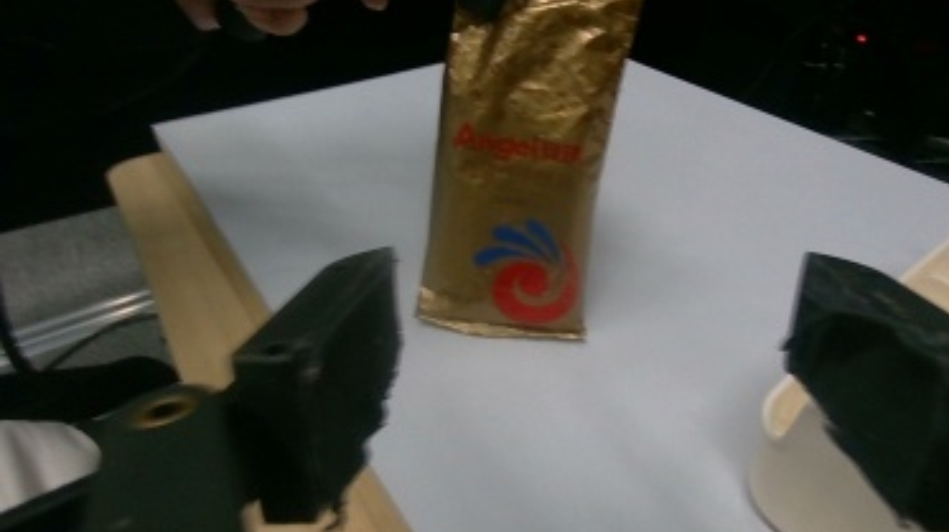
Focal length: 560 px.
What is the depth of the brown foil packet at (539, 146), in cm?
27.8
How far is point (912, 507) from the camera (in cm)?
7.2
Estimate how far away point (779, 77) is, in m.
1.592
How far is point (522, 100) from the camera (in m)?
0.267
